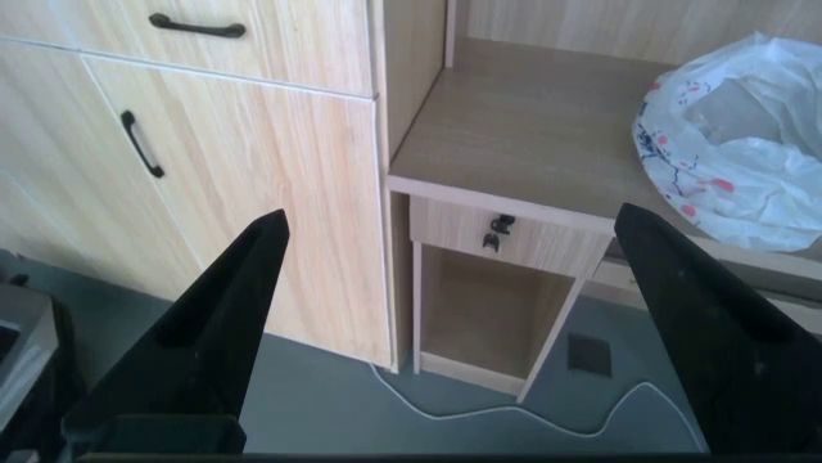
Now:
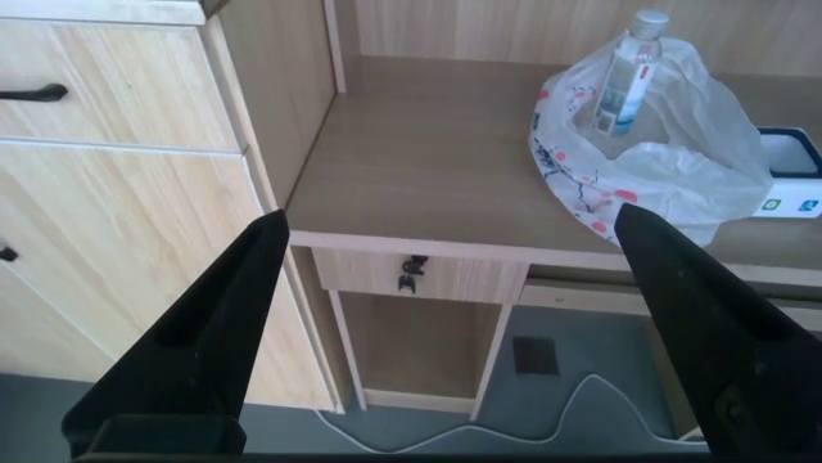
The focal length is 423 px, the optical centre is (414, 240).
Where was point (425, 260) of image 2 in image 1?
[512, 222]
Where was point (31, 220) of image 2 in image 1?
[182, 143]
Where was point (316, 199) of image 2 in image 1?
[421, 155]
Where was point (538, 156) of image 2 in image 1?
[639, 140]
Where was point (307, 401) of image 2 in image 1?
[367, 353]
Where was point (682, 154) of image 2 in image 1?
[793, 154]
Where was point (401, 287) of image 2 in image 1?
[485, 245]
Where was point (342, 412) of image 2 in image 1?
[396, 371]
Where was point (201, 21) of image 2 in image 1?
out of view
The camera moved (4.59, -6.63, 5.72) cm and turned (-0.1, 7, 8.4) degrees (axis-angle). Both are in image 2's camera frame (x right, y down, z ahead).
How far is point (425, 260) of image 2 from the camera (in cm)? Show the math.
In image 1: (512, 222)
Lens distortion: small
With the camera's turn undone = (512, 222) rotated by (0.1, -7, -8.4) degrees = (455, 212)
Shift in y = 212 - 260 = -48 px
Pixels from centre = 212 - 240 = -28 px
Depth = (focal length · move down - pixels from centre · move ahead) / shift = (423 · (-6.63) - (-28) · 5.72) / (-48) = (-2804.49 - (-160.16)) / (-48) = -2644.33 / (-48) = 55.1 cm
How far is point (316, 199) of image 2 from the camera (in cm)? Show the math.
In image 1: (421, 155)
Lens distortion: small
With the camera's turn undone = (421, 155) rotated by (0.1, -7, -8.4) degrees = (357, 157)
Shift in y = 157 - 199 = -42 px
Pixels from centre = 157 - 240 = -83 px
Depth = (focal length · move down - pixels from centre · move ahead) / shift = (423 · (-6.63) - (-83) · 5.72) / (-42) = (-2804.49 - (-474.76)) / (-42) = -2329.73 / (-42) = 55.5 cm
